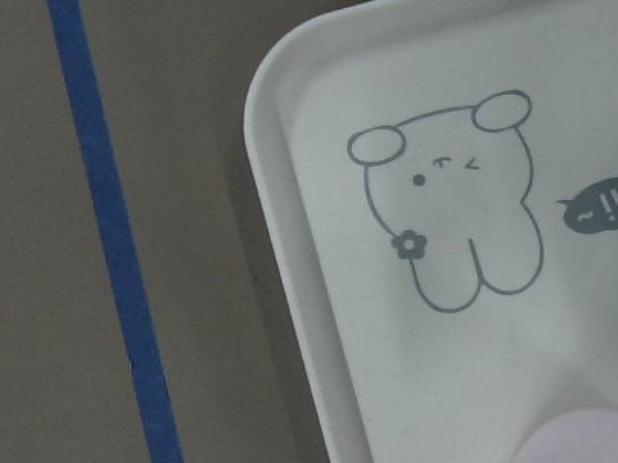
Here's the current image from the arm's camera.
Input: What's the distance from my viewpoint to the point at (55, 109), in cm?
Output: 23.7 centimetres
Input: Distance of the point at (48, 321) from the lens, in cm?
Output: 23.6 centimetres
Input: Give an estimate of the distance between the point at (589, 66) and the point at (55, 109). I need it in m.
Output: 0.173 metres
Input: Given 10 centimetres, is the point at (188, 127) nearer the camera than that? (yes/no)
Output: No
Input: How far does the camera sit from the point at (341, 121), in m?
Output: 0.228 metres
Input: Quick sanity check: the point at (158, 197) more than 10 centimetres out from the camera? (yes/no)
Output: Yes
